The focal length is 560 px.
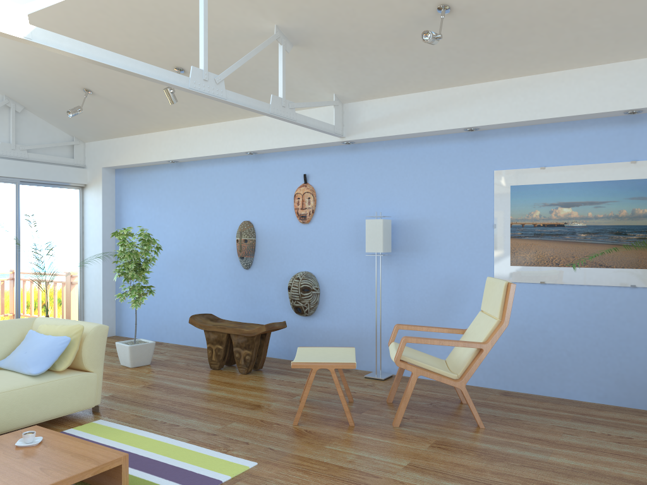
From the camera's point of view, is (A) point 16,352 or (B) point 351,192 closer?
(A) point 16,352

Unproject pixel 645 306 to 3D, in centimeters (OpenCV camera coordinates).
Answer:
(239, 48, 415)

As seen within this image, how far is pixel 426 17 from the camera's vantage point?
158 inches

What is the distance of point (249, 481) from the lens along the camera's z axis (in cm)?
293

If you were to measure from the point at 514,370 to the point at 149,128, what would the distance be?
15.7 ft

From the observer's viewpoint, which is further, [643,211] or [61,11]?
[61,11]

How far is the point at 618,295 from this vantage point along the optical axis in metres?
4.25

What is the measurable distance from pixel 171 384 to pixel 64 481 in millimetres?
2429

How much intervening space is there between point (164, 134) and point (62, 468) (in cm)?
469

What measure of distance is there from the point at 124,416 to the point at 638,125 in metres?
4.32

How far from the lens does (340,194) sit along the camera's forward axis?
5.55 meters

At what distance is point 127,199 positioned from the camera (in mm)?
7261

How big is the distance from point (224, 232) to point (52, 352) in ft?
9.14

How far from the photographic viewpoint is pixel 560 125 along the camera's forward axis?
4459mm

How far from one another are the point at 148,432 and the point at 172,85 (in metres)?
2.23

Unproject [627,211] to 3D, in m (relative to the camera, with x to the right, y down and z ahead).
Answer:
(2.28, -0.23, 4.21)

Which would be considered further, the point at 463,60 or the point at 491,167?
the point at 491,167

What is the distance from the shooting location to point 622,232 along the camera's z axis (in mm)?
4220

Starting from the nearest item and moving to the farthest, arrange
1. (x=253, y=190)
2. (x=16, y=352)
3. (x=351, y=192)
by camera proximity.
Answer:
(x=16, y=352) < (x=351, y=192) < (x=253, y=190)

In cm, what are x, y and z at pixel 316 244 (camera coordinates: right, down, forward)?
(-7, 2, 570)

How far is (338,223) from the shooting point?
5.56 metres

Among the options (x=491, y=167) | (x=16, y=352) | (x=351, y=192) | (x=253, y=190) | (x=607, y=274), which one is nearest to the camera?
(x=16, y=352)

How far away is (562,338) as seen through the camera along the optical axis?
4.46 m
